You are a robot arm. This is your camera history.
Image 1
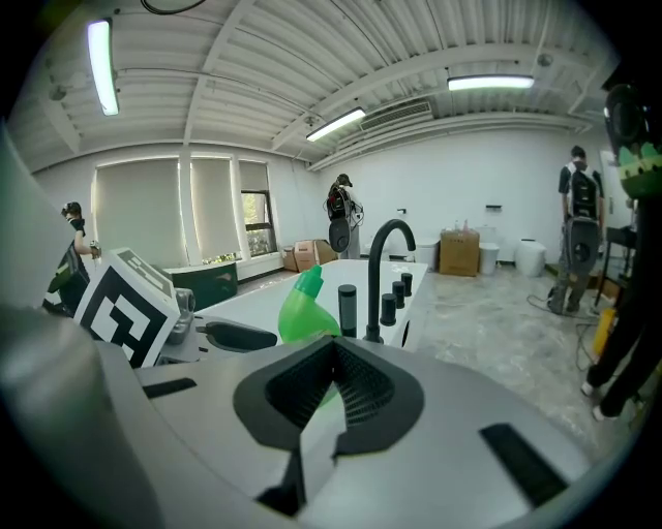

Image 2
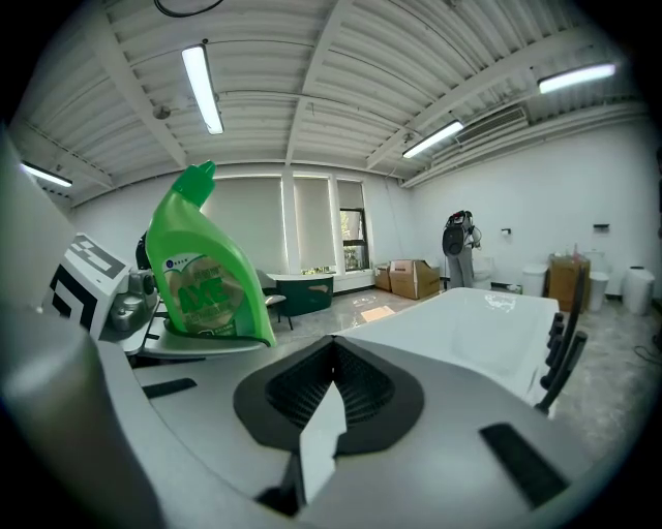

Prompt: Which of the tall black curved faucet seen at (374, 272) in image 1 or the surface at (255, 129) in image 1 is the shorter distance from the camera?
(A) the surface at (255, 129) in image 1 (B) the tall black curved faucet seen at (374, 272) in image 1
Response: (B) the tall black curved faucet seen at (374, 272) in image 1

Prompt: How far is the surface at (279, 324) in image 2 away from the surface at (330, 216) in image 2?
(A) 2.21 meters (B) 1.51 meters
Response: (A) 2.21 meters

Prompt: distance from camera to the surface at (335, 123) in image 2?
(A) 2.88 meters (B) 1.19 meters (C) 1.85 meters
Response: (C) 1.85 meters

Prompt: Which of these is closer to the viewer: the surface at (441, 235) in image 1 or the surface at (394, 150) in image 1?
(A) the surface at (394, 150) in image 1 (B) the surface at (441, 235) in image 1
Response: (B) the surface at (441, 235) in image 1

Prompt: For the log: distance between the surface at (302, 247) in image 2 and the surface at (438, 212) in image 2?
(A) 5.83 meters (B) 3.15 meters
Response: (B) 3.15 meters

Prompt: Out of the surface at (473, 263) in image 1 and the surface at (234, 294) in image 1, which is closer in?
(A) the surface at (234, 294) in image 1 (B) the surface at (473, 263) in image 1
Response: (B) the surface at (473, 263) in image 1

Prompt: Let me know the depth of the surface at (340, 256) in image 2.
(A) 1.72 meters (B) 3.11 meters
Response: (B) 3.11 meters

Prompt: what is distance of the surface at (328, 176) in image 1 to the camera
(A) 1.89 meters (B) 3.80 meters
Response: (B) 3.80 meters

